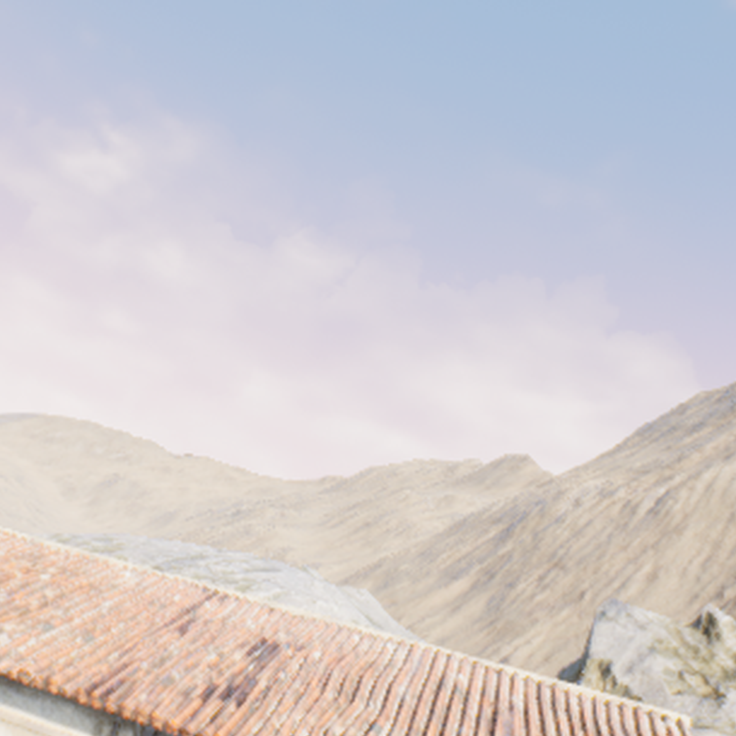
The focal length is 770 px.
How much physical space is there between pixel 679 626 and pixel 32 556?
1657 centimetres

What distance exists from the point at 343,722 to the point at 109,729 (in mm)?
2829

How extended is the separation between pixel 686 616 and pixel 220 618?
3761 cm

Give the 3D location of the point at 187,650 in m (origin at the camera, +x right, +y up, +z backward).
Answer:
(-2.41, -3.62, -10.46)

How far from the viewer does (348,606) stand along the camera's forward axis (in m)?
27.4

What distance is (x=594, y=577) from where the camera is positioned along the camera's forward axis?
50.6m

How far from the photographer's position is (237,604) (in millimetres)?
12502

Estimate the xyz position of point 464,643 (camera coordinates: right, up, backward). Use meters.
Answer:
(5.56, -16.13, -48.90)

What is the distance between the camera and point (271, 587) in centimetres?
2488

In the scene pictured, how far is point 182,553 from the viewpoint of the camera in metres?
26.5

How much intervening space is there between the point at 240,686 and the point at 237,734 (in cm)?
119

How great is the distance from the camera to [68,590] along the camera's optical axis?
38.6 ft

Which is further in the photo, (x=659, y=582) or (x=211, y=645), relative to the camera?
(x=659, y=582)

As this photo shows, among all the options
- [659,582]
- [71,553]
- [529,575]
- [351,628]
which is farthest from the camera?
[529,575]

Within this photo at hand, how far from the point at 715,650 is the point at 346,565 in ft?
213

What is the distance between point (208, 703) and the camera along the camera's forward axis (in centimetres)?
924

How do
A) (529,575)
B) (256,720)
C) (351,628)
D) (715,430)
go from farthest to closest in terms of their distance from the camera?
1. (715,430)
2. (529,575)
3. (351,628)
4. (256,720)

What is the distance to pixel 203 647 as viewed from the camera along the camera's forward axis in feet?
35.3

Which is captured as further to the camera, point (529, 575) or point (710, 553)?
point (529, 575)

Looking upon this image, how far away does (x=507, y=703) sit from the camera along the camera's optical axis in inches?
434

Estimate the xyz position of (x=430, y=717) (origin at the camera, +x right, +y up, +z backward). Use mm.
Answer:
(714, -4180, -10004)

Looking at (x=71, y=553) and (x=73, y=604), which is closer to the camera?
(x=73, y=604)

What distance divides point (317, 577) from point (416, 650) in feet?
59.2
